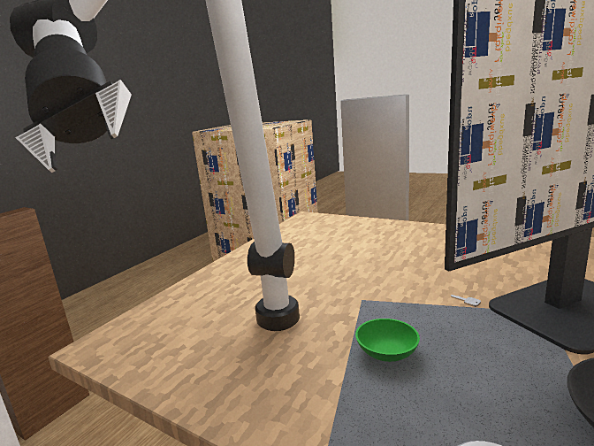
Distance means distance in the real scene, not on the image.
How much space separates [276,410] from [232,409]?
0.059 m

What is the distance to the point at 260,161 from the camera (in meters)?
0.603

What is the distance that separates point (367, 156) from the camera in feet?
7.735

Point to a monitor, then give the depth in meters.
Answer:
(558, 149), 0.576 meters

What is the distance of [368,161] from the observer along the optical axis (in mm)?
2365

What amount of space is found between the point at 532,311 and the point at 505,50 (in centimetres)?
43.1

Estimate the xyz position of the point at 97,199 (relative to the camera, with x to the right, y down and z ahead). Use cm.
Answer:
(-130.8, -15.4, 255.1)

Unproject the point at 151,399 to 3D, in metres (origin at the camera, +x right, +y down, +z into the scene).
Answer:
(-0.209, 0.253, 0.564)

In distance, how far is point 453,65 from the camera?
1.555 ft

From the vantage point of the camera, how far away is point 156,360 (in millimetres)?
649

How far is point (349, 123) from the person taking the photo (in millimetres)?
2350

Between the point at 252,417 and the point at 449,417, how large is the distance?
0.247m

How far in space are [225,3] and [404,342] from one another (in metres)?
0.551

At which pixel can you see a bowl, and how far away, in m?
(387, 339), 0.654 m

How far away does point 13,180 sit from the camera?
212.1 cm

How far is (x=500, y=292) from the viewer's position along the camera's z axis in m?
0.778
